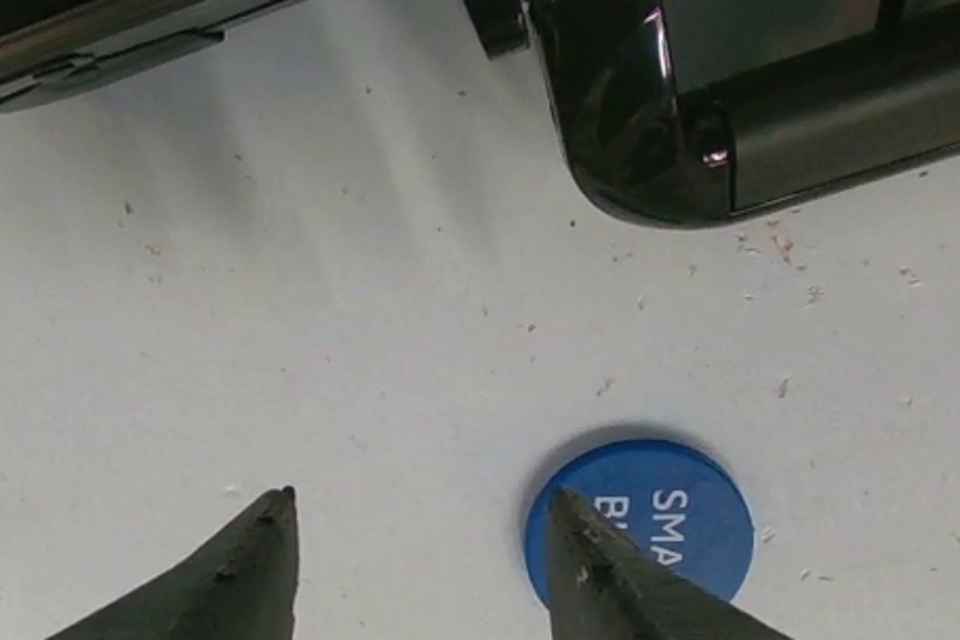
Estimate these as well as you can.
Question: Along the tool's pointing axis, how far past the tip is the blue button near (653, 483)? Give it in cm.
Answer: 2.6

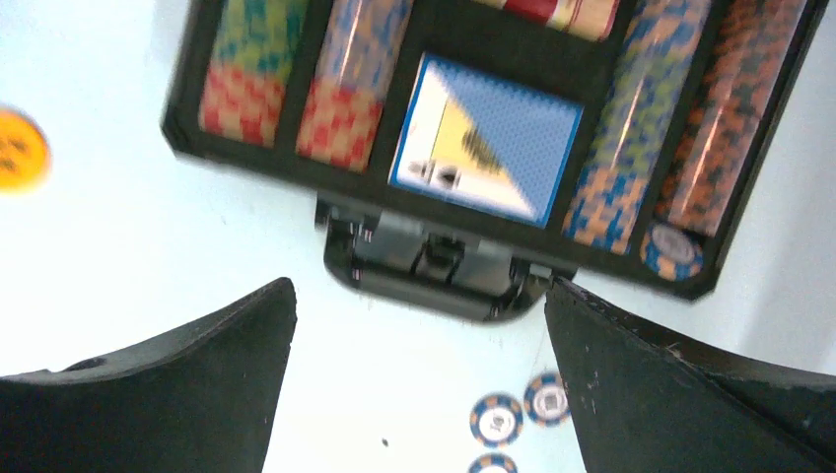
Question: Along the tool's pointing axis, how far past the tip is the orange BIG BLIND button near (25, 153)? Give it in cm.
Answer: 12.7

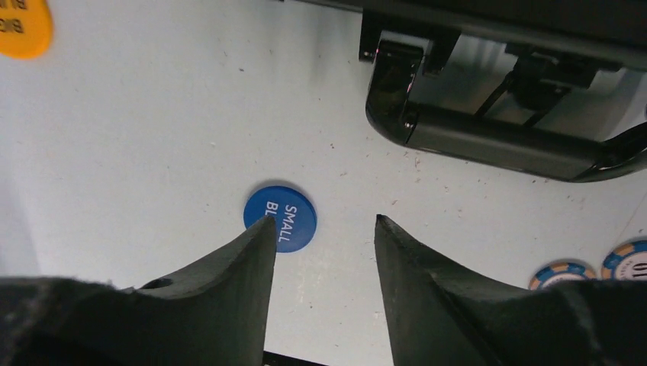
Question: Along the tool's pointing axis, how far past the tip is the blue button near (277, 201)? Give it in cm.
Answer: 4.4

